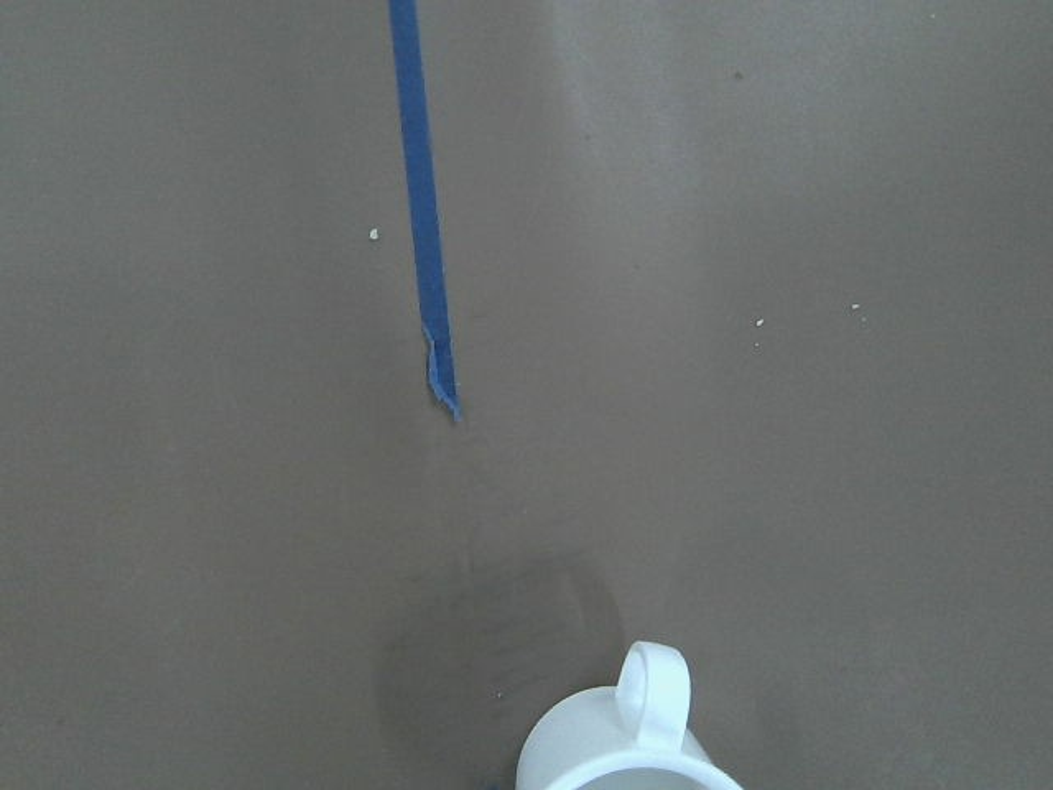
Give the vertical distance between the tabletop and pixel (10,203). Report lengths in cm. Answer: It's 0.0 cm up.
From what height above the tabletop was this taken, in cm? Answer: The camera is at 26.5 cm.
